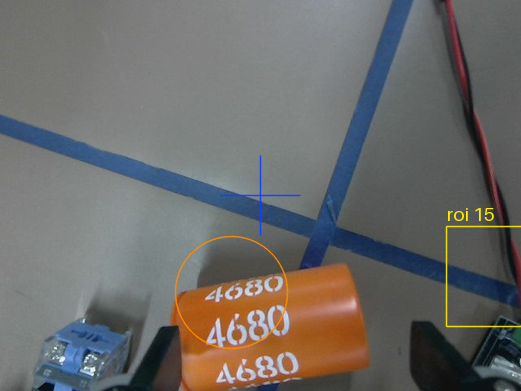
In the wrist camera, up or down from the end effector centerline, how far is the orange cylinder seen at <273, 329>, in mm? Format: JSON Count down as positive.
{"down_mm": -5}
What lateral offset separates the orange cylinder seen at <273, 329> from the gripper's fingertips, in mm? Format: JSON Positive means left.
{"left_mm": 8}
